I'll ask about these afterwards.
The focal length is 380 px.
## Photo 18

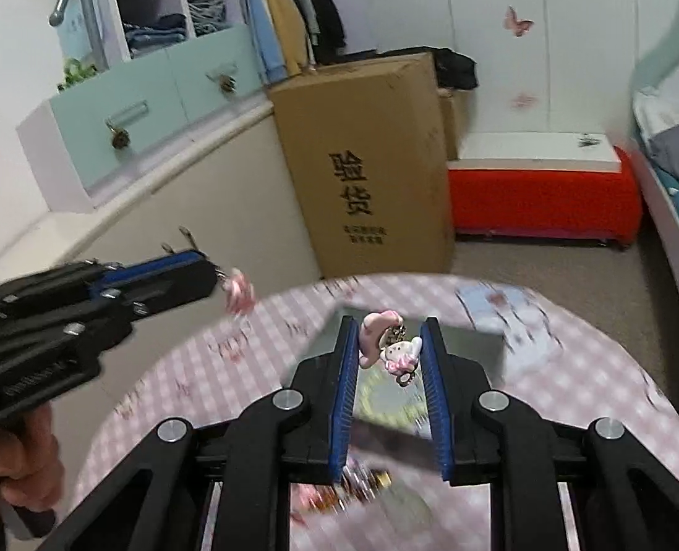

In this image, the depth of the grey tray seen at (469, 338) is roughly 26 centimetres.
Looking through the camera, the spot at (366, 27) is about 134 centimetres away.
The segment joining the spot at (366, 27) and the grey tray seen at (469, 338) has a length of 152 centimetres.
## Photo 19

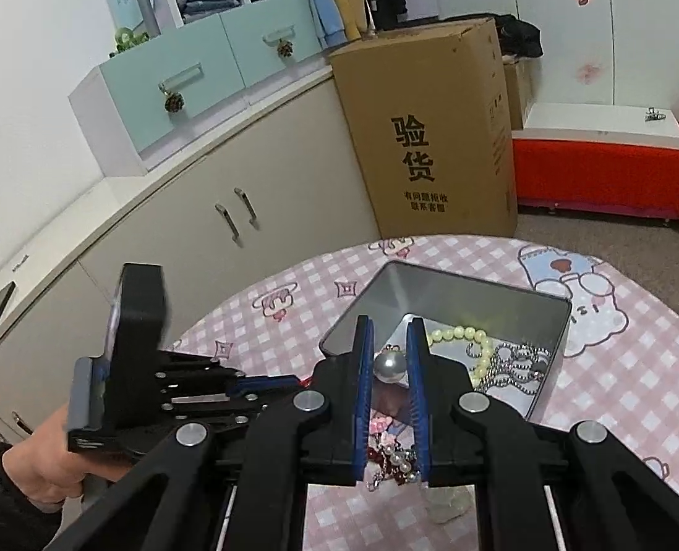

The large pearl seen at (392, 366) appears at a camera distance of 13 centimetres.
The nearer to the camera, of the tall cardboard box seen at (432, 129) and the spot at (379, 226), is the tall cardboard box seen at (432, 129).
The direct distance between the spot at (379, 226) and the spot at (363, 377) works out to 132 centimetres.
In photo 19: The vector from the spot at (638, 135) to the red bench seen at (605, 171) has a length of 19 centimetres.
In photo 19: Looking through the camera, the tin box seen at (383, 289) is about 29 centimetres away.
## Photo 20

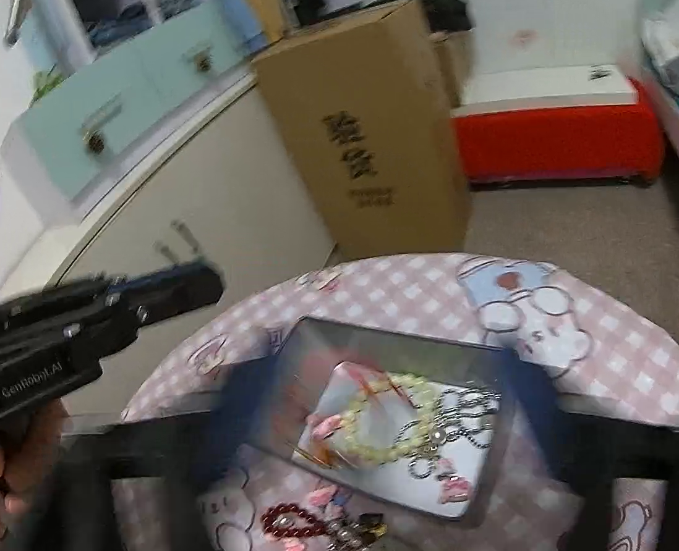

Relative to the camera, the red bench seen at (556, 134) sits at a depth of 107 centimetres.
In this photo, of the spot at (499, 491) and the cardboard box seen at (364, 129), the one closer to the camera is the spot at (499, 491).
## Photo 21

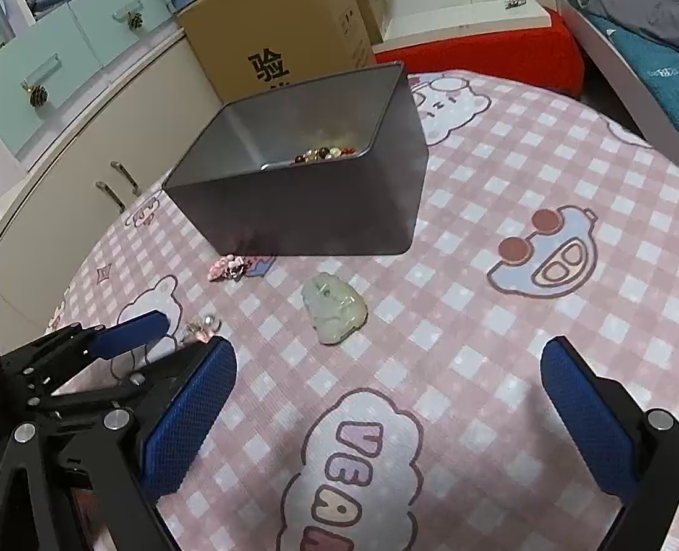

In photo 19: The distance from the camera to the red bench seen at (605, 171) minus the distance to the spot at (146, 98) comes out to 32 centimetres.
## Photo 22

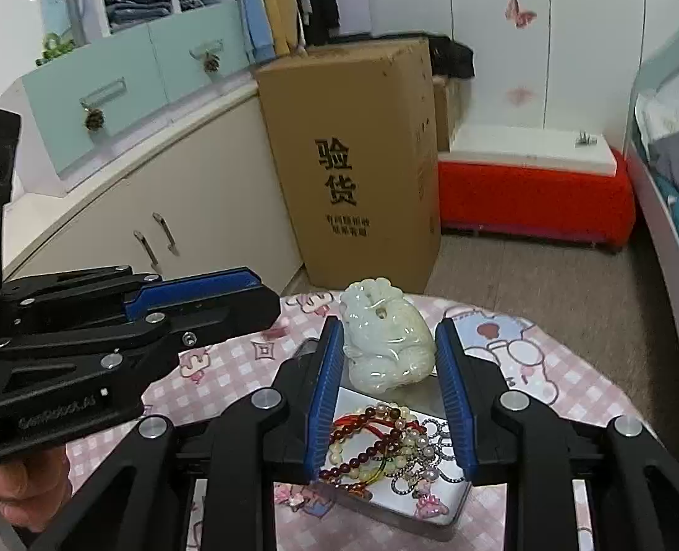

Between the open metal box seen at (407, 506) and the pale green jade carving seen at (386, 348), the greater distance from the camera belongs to the open metal box.
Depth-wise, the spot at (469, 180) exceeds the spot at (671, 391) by 51 centimetres.
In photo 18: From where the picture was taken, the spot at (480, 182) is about 131 centimetres away.
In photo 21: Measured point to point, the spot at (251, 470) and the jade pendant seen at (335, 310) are 9 centimetres apart.
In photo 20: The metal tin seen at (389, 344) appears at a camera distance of 23 centimetres.
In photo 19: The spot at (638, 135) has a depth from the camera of 94 centimetres.
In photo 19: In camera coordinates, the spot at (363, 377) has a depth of 9 centimetres.
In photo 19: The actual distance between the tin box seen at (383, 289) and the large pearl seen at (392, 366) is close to 16 centimetres.
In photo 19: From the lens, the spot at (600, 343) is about 24 centimetres away.
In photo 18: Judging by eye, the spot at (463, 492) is 23 centimetres from the camera.
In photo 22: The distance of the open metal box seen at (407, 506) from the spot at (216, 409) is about 18 centimetres.
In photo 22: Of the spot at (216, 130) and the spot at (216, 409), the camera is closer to the spot at (216, 409).
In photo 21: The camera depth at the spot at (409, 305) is 18 centimetres.
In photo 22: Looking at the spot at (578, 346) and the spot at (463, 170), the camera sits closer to the spot at (578, 346).
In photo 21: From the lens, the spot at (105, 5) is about 72 centimetres away.
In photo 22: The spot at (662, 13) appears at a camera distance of 76 centimetres.
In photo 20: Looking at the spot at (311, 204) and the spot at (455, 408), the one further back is the spot at (311, 204).
